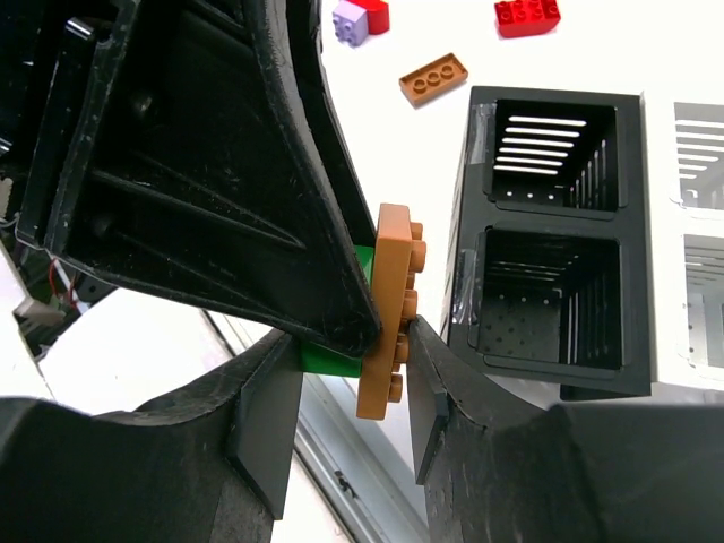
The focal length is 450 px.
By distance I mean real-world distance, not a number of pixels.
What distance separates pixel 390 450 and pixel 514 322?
140 millimetres

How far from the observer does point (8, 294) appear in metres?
0.423

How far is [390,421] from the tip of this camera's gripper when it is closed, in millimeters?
234

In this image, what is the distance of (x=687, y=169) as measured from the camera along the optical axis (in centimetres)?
33.8

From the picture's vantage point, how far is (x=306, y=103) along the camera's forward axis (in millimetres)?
135

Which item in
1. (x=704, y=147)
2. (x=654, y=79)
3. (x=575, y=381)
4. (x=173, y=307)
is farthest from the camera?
(x=654, y=79)

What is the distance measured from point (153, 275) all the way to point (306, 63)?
0.244 ft

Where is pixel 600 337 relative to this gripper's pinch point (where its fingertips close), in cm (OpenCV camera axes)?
(14.1, 2.2, 11.2)

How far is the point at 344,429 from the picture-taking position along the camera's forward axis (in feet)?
1.194

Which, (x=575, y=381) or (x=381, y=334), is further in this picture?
(x=575, y=381)

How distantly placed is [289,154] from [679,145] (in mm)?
327

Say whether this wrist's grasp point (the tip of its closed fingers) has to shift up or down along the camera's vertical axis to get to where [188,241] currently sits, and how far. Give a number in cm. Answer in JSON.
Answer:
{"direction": "up", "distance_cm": 2.5}

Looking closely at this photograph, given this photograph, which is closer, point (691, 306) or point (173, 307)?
point (691, 306)

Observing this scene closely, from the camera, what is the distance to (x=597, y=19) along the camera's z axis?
458mm

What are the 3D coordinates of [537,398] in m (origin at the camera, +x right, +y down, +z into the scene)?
(0.132, 0.104, 0.351)

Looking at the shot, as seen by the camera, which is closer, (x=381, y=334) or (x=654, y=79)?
(x=381, y=334)

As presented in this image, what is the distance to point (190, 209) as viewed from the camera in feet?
0.319

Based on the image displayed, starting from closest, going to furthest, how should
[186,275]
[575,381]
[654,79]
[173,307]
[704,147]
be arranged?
[186,275], [575,381], [704,147], [173,307], [654,79]

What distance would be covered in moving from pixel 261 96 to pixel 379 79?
0.403 meters

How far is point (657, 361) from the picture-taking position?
22.9 cm

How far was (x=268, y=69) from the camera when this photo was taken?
82 millimetres

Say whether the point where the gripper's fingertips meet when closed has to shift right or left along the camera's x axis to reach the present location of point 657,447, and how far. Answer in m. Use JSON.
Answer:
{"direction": "right", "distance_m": 0.026}

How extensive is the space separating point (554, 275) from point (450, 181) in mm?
142

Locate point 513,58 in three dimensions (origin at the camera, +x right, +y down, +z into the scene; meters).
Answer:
(0.145, -0.215, 0.452)

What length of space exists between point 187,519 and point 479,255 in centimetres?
21.7

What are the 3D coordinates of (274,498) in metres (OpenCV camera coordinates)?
(-0.022, 0.052, 0.100)

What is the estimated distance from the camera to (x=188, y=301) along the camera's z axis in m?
0.109
